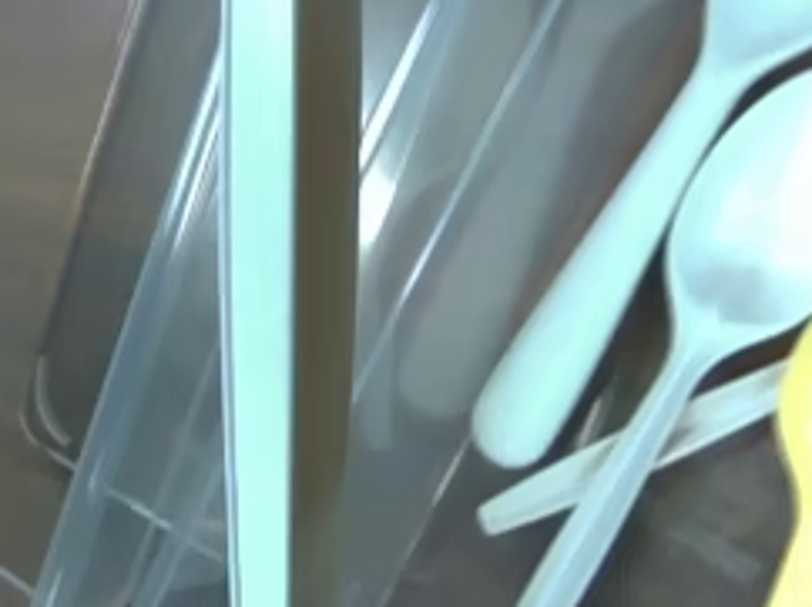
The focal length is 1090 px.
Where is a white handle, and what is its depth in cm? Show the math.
Location: (541, 377)
Endpoints: (491, 459), (725, 71)
Span in pixels = √((725 - 491)² + (459 - 71)²) = 453 px
Real span ≈ 10.6 cm
Distance from the camera = focal length × real span / span in pixels = 1090 × 10.6 / 453 = 25.5 cm
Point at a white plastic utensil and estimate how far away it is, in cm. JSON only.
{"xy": [773, 223], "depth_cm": 23.2}
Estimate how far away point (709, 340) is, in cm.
23.9
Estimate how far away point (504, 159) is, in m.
0.281
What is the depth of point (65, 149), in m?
0.366
